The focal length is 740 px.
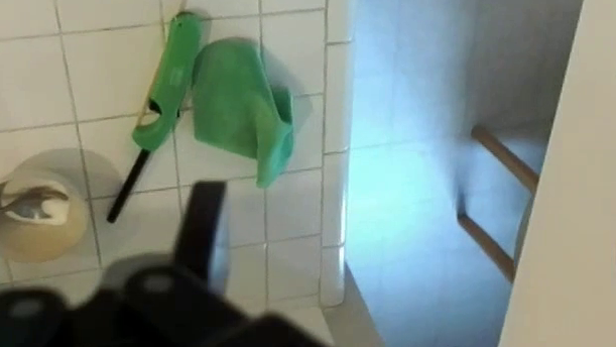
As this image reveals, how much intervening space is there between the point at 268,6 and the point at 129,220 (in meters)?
0.34

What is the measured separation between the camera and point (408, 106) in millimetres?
2173

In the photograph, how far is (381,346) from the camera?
108.3 centimetres

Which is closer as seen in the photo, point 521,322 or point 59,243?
point 521,322

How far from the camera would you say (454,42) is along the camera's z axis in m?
2.09

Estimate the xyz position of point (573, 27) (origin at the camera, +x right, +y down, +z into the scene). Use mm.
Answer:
(776, -429, 2163)

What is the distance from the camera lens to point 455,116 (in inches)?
87.82

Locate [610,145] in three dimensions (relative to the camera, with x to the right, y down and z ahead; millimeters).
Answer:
(154, -15, 380)

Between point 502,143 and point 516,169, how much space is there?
23.9cm

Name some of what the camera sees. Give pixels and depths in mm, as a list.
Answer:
- bowl (32, 247): 895 mm
- green cloth (234, 101): 871 mm
- table (10, 86): 821 mm
- green lighter (168, 83): 846 mm

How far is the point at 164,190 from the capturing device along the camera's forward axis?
95.3 centimetres

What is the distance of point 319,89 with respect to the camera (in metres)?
0.93

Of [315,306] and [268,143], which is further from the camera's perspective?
[315,306]

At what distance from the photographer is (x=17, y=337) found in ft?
0.33

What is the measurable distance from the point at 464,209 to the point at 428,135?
0.33 m

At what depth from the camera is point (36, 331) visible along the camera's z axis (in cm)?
10.3

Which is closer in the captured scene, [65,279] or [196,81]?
[196,81]

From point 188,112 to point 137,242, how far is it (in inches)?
8.11
